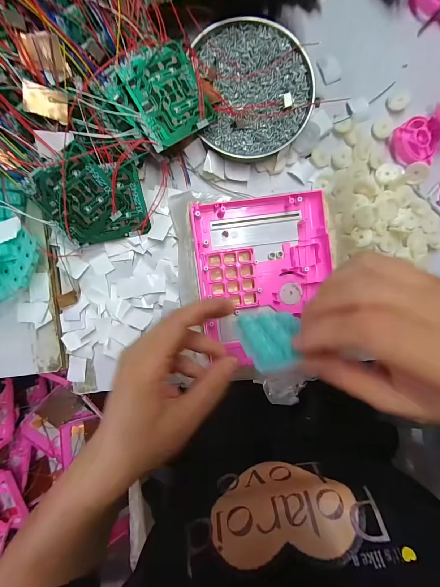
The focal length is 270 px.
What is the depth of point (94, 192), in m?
0.259
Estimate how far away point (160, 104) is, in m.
0.242
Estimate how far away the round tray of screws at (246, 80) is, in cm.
28.0
